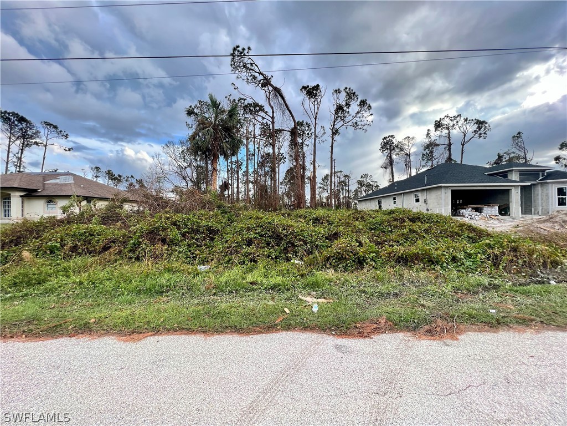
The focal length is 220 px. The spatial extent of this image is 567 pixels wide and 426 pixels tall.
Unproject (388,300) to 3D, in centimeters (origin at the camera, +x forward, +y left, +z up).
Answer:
(316, -153, -127)

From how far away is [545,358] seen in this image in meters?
1.97

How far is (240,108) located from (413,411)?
21.0 m

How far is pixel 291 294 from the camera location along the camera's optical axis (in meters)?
3.48

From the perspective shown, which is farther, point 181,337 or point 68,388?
point 181,337

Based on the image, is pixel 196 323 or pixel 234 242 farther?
pixel 234 242

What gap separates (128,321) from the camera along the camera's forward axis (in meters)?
2.62

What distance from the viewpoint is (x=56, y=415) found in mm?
1477

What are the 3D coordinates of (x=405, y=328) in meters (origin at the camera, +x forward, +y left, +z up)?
(2.45, -1.37, -1.30)

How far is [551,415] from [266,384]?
1.93 meters

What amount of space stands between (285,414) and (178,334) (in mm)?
1513

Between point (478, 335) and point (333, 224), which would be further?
point (333, 224)

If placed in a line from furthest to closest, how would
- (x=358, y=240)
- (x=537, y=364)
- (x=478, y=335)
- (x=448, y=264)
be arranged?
1. (x=358, y=240)
2. (x=448, y=264)
3. (x=478, y=335)
4. (x=537, y=364)

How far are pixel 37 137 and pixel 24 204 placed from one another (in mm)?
17514

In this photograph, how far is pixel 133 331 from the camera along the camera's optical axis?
246cm

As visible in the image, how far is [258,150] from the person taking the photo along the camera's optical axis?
72.7 feet

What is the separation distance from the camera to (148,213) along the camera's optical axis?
746 centimetres

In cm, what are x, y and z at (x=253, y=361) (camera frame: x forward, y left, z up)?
(195, 26, -133)

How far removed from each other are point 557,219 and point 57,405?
1561 cm

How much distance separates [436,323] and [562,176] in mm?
27079

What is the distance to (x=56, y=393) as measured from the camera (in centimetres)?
163

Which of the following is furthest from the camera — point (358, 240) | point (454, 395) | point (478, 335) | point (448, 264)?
point (358, 240)

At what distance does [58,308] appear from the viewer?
3.03 m
